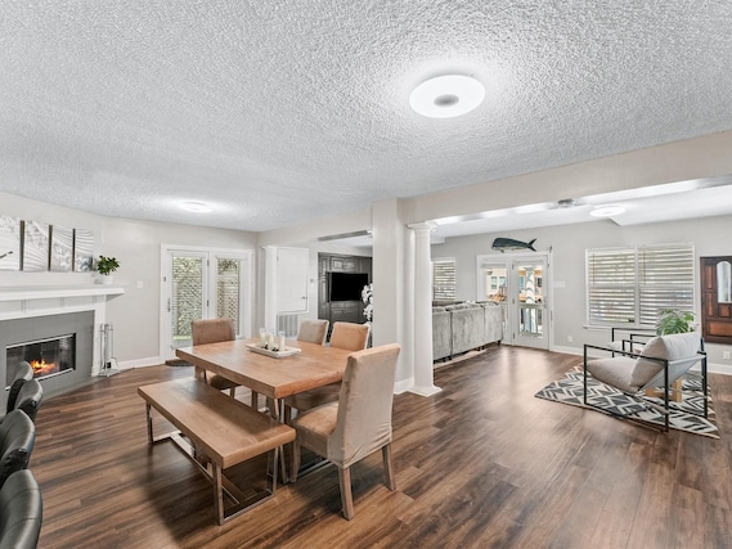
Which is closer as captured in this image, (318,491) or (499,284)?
(318,491)

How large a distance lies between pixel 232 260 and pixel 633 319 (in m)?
7.28

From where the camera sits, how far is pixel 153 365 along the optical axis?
18.2 feet

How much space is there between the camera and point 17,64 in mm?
1623

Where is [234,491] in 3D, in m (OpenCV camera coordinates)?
(-0.83, 1.38, 2.19)

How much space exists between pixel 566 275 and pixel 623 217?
156 cm

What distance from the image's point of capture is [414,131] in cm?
233

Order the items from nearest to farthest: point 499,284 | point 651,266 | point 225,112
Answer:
1. point 225,112
2. point 651,266
3. point 499,284

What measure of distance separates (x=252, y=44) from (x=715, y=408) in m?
5.23

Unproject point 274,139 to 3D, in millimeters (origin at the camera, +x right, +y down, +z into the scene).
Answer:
(-645, -960, 2446)

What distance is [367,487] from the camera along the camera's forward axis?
2255 millimetres

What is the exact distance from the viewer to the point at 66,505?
2.10m

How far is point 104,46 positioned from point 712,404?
585 centimetres

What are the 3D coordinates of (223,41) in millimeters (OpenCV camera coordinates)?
(-601, -984, 1461)

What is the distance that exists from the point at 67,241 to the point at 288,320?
4.12m

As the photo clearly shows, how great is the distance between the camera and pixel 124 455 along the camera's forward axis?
2698mm

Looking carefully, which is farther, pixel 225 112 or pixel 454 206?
pixel 454 206

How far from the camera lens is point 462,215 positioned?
147 inches

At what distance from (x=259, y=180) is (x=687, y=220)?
6361 millimetres

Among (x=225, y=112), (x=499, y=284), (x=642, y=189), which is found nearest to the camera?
(x=225, y=112)

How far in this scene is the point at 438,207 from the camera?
3.91 metres

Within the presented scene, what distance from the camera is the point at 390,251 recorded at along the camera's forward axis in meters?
4.13

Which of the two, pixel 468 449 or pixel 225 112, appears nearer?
pixel 225 112
